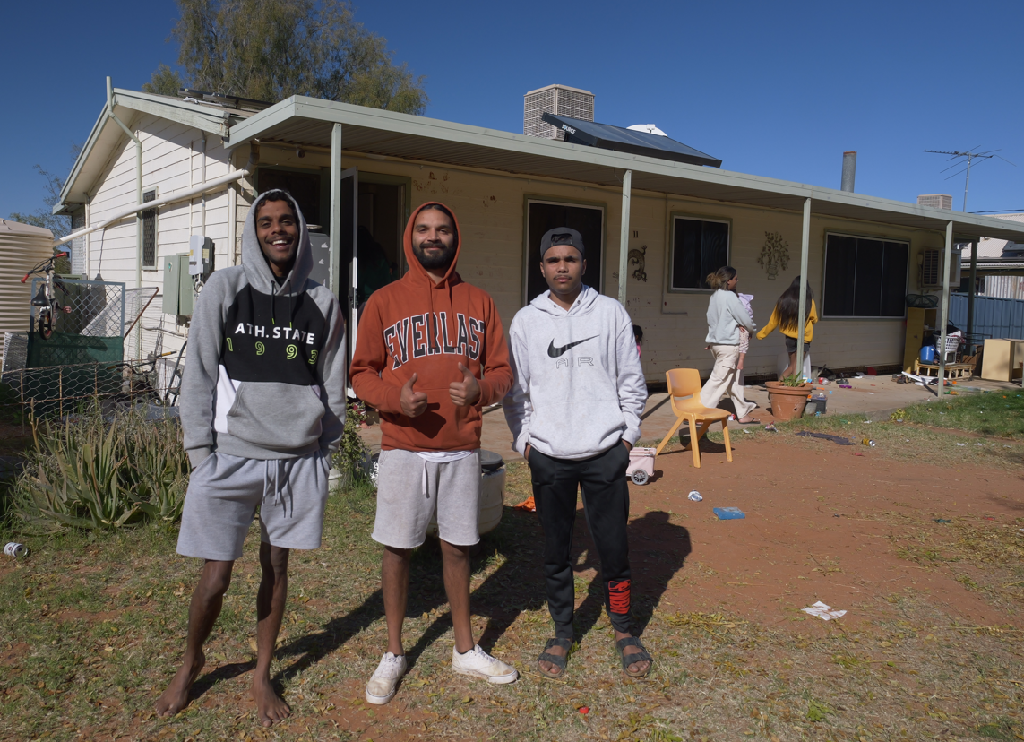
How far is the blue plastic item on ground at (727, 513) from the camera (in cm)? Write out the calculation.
Edge pixels: (714, 513), (743, 512)
Physical span ≈ 19.7 cm
Span in pixels = √((743 - 714)² + (513 - 512)²) = 29 px
Focal length ≈ 760 px
Depth = focal length × physical span / span in pixels = 760 × 19.7 / 29 = 516.3 cm
